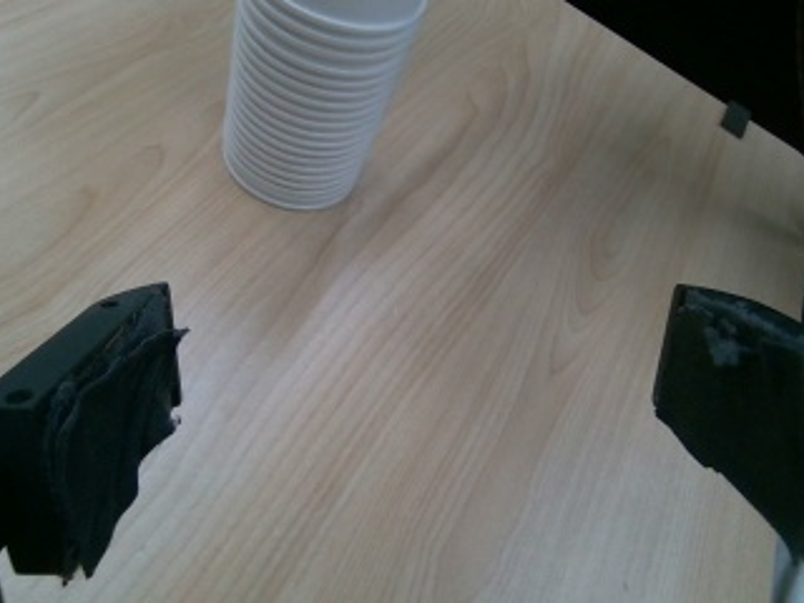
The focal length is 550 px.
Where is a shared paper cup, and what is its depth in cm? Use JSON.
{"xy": [320, 48], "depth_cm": 19.9}
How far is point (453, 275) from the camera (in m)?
0.28
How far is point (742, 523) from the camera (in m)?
0.25
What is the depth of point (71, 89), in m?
0.27
